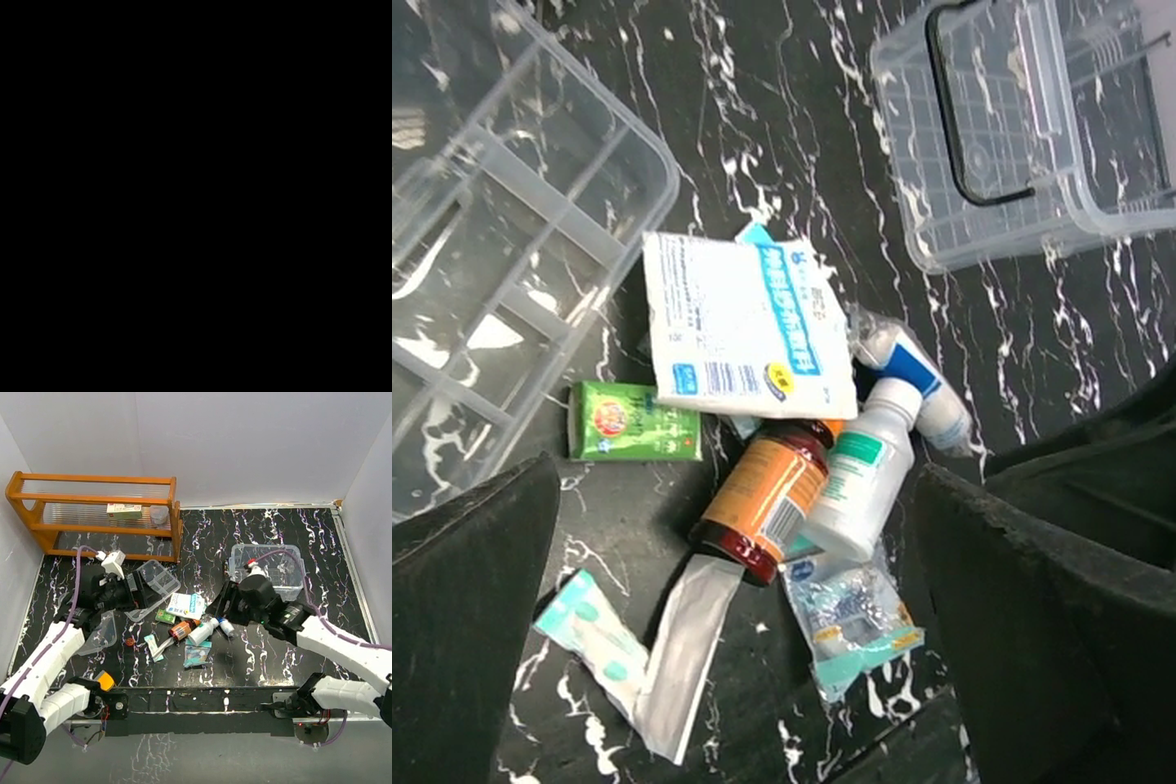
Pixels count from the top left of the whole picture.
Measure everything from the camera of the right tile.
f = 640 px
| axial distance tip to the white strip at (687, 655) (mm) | 14 |
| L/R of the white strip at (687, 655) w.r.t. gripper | left |
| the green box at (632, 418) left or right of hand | left |
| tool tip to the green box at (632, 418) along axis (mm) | 94 |
